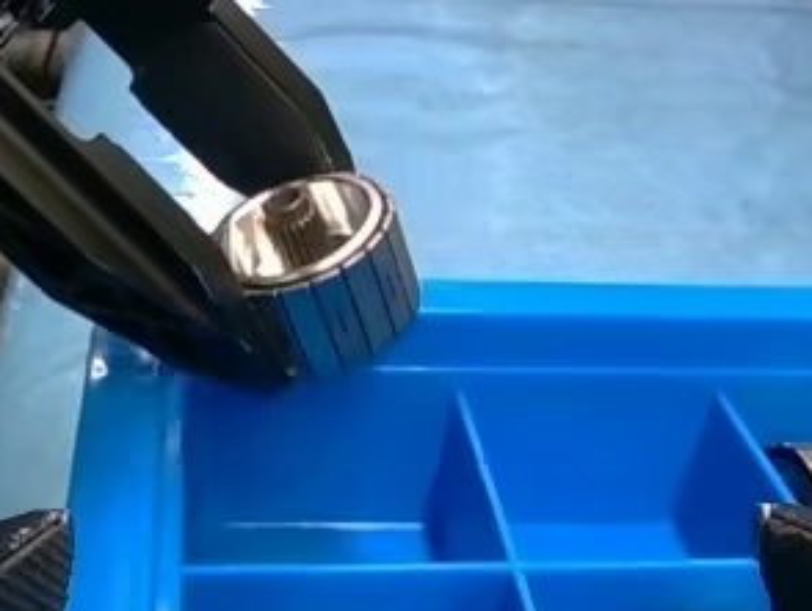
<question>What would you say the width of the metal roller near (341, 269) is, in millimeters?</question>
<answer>28 millimeters</answer>
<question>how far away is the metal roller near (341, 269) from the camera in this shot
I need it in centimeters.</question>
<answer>18 centimeters</answer>
